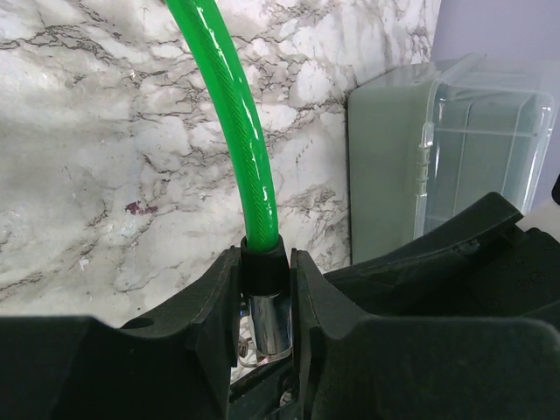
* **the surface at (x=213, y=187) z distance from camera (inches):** 12
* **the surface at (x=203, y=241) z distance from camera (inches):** 12
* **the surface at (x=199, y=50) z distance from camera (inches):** 4
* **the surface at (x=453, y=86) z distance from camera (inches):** 14
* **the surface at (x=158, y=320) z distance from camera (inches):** 3
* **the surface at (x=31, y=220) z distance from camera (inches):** 7
